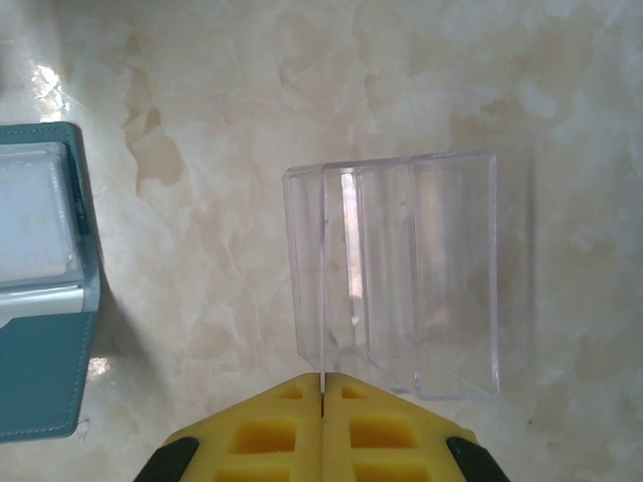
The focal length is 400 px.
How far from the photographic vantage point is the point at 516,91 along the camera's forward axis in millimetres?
209

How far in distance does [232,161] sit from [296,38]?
0.231 feet

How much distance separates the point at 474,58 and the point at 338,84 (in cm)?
7.4

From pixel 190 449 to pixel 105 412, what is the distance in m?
0.200

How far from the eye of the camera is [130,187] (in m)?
0.206

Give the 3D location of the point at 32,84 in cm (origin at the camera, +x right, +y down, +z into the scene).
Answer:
(-14.5, -8.1, 19.6)

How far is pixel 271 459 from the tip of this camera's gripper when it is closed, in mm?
36

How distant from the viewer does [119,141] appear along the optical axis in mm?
202

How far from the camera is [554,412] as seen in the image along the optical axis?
0.772ft

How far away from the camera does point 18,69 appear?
0.640 feet

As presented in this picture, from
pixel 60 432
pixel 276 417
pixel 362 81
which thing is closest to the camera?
pixel 276 417

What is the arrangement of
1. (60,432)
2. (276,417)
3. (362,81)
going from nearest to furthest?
(276,417), (60,432), (362,81)

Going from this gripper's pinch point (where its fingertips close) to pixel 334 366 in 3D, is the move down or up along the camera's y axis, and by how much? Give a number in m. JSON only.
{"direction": "down", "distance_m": 0.033}

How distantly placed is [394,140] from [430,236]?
0.181ft

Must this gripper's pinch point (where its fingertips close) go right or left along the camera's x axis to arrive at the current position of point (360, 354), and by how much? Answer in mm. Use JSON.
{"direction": "right", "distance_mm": 21}

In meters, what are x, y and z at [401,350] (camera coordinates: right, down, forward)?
(0.045, 0.059, 0.222)

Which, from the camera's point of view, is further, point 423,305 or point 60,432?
point 423,305

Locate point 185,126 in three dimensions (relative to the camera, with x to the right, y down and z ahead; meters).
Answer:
(-0.070, -0.062, 0.203)

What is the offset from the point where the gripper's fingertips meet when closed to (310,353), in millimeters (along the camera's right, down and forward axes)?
(-7, 25, 128)

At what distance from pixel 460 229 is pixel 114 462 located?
23.7 cm

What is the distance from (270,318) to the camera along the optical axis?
0.219 m

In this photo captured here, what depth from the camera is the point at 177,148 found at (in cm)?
20.4

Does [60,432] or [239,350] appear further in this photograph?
[239,350]

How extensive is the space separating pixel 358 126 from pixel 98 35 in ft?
0.451

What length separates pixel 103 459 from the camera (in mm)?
225

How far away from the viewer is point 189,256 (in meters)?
0.212

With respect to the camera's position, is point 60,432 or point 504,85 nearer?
point 60,432
